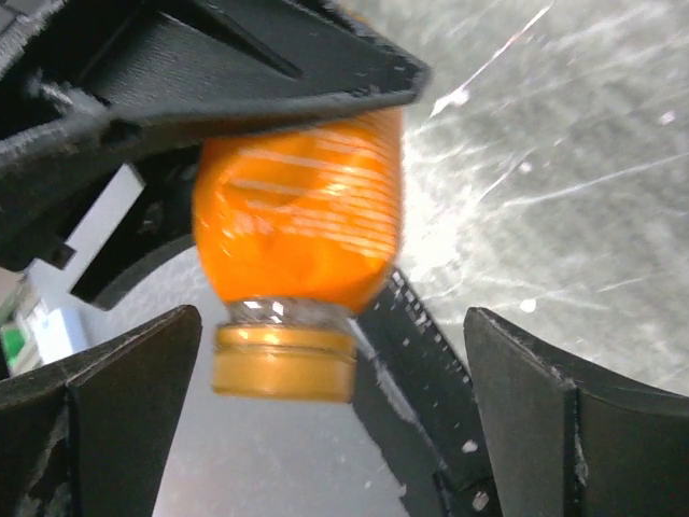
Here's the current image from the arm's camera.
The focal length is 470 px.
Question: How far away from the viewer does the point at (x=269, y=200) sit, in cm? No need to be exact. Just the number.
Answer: 12

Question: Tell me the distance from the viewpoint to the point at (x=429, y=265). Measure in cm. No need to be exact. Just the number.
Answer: 40

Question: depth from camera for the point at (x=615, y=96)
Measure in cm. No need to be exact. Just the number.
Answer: 32

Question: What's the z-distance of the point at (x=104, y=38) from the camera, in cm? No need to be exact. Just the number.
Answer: 12

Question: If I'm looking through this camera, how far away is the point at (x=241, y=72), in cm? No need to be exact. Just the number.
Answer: 12

